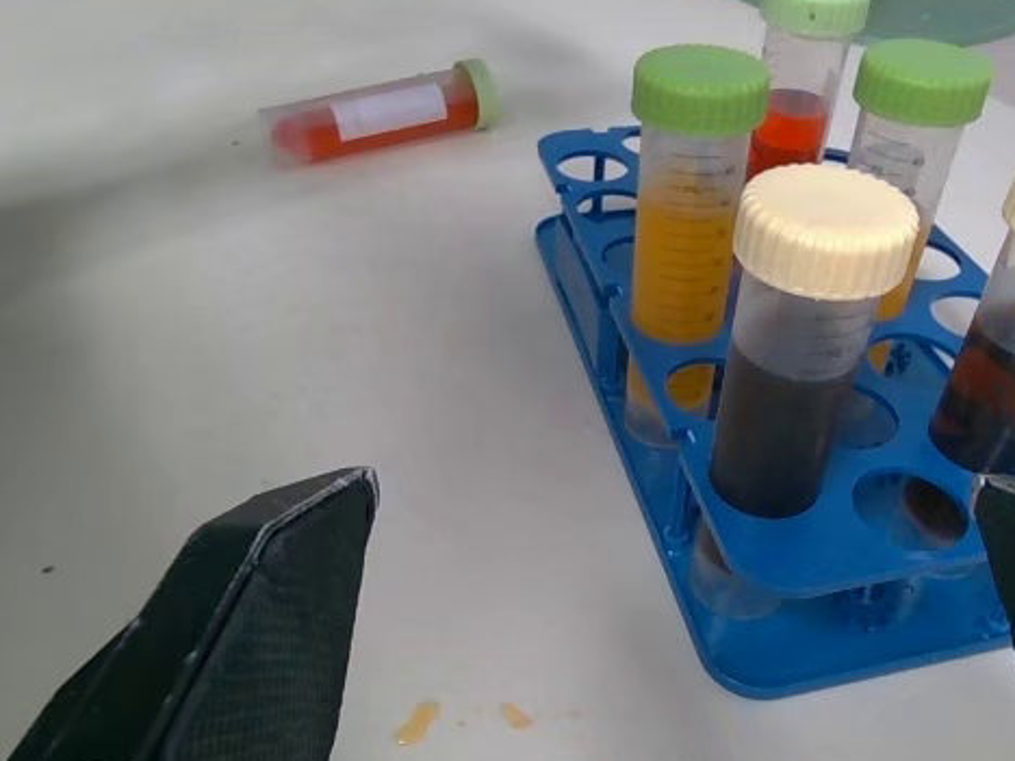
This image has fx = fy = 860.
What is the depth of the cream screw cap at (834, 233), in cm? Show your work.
Real size ≈ 3.3 cm
Opposite edges: (737, 217), (911, 246)
Apparent size = √((911 - 737)² + (246 - 217)²) = 176 px
Depth = focal length × real size / apparent size = 860 × 3.3 / 176 = 16.1 cm
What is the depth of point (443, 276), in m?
0.35
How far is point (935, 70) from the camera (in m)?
0.23
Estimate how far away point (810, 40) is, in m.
0.28
